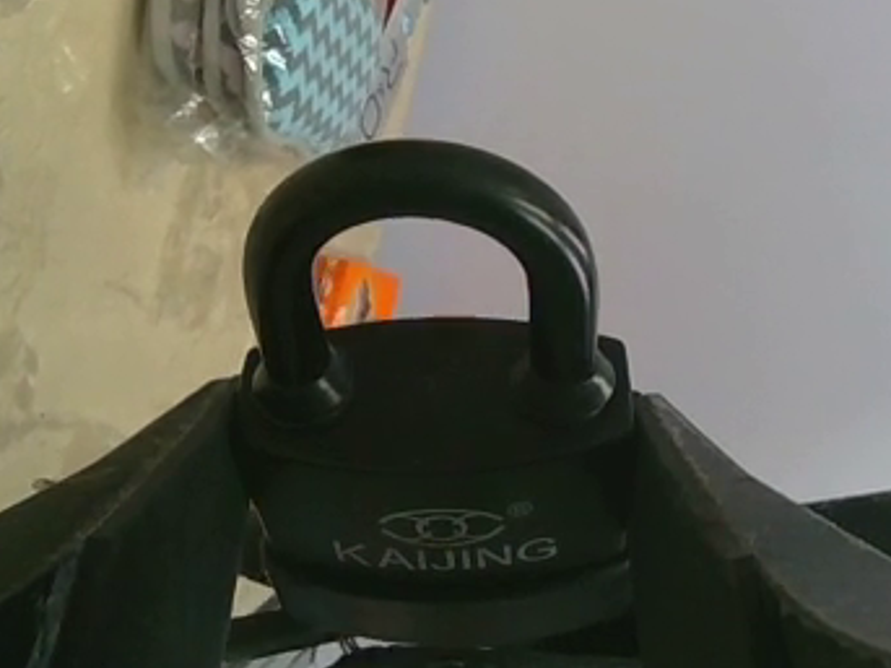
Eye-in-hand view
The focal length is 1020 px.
1. For a two-finger grasp, how wide is the black lock at pixel [437, 461]? Round it.
5 centimeters
2. What's the depth to the black lock at pixel [437, 461]? Round it.
12 centimeters
